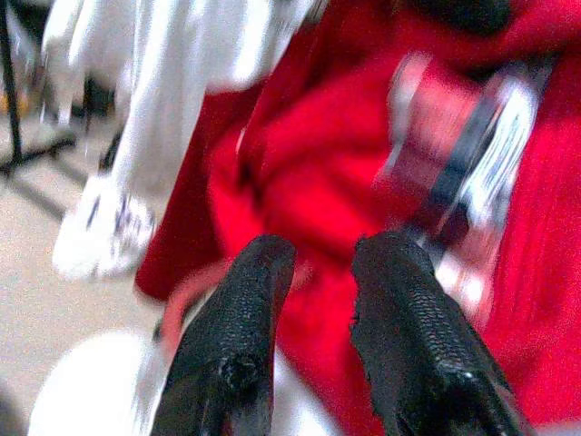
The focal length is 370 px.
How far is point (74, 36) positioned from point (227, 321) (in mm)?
648

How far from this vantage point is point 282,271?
0.086 meters

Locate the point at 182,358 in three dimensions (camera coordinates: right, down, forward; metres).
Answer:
(-0.018, 0.025, 0.061)

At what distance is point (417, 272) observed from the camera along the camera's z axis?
7.2 centimetres

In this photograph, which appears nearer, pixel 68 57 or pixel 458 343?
pixel 458 343

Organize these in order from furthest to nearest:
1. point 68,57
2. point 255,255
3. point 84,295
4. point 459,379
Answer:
point 84,295
point 68,57
point 255,255
point 459,379

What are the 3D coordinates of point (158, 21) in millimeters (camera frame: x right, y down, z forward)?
(-213, -308, 581)

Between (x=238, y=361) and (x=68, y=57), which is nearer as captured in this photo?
(x=238, y=361)

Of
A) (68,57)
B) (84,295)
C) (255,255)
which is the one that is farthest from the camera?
(84,295)

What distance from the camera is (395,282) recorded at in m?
0.071

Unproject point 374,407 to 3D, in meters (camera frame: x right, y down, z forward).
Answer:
(0.017, 0.040, 0.074)

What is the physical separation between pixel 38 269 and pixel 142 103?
563 mm

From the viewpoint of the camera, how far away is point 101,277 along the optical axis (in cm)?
93.1

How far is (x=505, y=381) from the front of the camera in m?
0.057

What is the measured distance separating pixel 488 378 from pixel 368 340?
0.029 metres

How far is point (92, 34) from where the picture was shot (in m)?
0.557

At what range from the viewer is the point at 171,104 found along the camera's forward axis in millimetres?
683

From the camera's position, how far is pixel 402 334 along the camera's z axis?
63mm

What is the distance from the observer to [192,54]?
0.646 meters

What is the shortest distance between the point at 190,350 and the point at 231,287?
0.013m

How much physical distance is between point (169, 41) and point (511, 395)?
0.677 m

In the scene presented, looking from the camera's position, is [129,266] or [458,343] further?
[129,266]

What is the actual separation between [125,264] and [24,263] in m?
0.237
